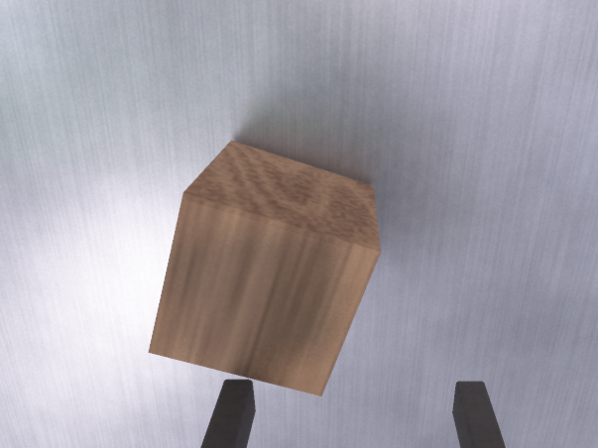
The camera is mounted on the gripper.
how far is the block away from the gripper tips
Reply in plain English. Answer: The gap from the gripper tips to the block is around 5.1cm.
how far is the point at (25, 303) away from the gripper tips
Reply in plain English. Answer: The gap from the gripper tips to the point at (25, 303) is around 15.2cm.
how far is the point at (503, 355) away from the gripper tips
Reply in plain English. Answer: The gap from the gripper tips to the point at (503, 355) is around 9.6cm.
